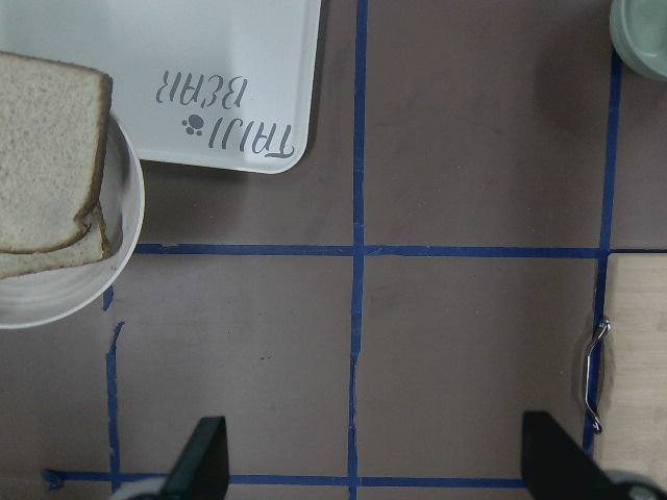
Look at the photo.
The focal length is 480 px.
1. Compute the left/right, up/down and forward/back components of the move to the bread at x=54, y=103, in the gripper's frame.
190 mm left; 137 mm up; 157 mm forward
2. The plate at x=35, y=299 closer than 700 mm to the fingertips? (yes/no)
Yes
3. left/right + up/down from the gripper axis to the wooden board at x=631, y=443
280 mm right; 163 mm down
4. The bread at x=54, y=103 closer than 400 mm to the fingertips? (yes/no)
Yes
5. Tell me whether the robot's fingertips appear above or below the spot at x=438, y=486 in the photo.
Above
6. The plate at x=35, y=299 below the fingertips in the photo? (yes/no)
No
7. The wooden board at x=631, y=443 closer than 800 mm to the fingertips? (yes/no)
Yes
